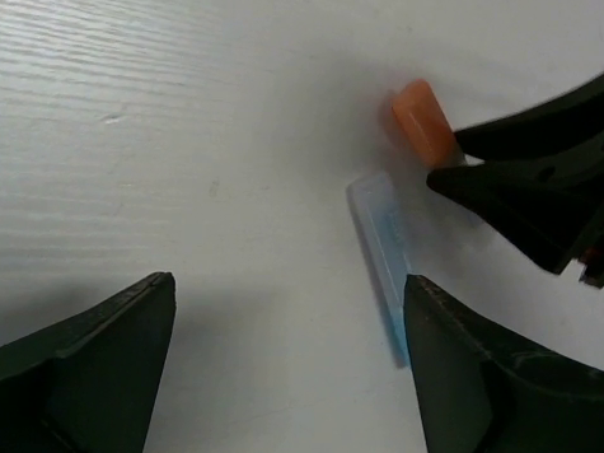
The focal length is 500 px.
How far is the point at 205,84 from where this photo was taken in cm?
20.2

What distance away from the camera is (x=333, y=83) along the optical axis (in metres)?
0.239

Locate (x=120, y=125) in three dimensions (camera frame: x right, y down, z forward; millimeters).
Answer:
(-67, -37, 185)

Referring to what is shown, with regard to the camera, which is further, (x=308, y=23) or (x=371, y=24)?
(x=371, y=24)

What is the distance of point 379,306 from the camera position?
277 mm

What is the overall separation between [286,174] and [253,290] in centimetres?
5.5

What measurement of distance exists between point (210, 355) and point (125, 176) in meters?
0.086

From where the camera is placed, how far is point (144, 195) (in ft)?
0.636

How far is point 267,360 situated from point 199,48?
142 mm

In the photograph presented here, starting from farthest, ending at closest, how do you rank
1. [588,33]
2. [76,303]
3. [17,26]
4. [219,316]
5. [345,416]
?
[588,33] > [345,416] > [219,316] > [76,303] > [17,26]

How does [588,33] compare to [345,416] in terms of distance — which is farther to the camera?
[588,33]

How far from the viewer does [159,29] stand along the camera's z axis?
0.620ft

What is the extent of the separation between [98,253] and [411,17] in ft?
0.640

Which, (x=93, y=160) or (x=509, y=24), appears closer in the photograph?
(x=93, y=160)

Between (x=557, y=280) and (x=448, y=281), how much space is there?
149mm

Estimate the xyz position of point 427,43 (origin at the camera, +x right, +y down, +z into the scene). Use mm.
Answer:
(69, -100, 272)

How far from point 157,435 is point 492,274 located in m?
0.235

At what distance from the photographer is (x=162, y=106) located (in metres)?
0.193

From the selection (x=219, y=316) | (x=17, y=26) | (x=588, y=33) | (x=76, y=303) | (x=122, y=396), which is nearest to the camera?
(x=122, y=396)

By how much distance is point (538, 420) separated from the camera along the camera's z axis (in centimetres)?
6.1

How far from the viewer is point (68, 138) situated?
6.91 inches

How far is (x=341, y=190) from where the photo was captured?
9.85 inches

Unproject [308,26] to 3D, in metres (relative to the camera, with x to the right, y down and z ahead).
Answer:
(0.003, -0.091, 0.226)
